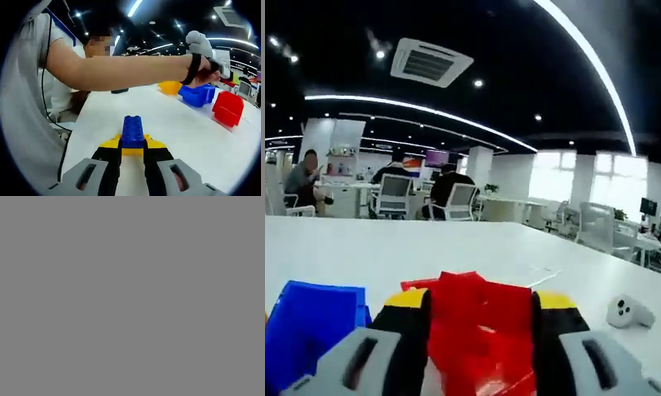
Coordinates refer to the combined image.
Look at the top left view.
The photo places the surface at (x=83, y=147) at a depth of 129 mm.
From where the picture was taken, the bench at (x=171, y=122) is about 199 mm away.
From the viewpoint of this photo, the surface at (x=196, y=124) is 175 mm away.
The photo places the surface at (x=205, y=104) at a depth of 274 mm.
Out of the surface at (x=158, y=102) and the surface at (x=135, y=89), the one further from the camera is the surface at (x=135, y=89).
